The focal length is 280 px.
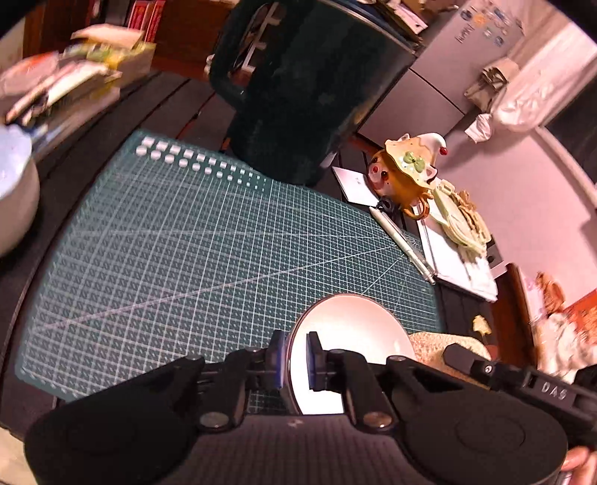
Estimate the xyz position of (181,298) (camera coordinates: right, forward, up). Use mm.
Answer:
(-99, 230, -32)

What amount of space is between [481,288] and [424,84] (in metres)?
1.35

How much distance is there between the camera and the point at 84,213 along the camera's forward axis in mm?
214

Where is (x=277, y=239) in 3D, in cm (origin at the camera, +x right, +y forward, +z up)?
(-2.1, 31.6, 2.5)

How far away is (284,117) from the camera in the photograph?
0.30 meters

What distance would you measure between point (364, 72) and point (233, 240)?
9.34 inches

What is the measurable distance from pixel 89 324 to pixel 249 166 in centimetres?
27.2

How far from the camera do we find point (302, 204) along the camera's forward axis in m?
0.37

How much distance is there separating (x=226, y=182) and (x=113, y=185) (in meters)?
0.14

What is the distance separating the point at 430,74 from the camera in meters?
1.17

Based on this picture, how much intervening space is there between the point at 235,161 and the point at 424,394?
350mm

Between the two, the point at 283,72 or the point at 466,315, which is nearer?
the point at 283,72

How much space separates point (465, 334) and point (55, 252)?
562 mm

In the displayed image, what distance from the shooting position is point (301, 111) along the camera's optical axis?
11.53 inches

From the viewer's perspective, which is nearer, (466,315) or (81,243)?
(81,243)

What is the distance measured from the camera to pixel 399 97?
1.38m

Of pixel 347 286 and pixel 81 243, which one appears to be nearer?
pixel 81 243

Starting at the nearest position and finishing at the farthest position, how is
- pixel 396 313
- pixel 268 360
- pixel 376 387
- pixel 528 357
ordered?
pixel 376 387 < pixel 268 360 < pixel 396 313 < pixel 528 357

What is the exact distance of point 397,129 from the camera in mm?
1552

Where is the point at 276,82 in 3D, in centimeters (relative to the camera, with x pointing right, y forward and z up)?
(-2.3, 27.6, 20.5)

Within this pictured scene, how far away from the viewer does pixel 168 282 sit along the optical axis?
23.1cm

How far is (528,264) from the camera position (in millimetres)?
996

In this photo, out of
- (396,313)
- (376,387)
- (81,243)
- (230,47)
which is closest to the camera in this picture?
(376,387)
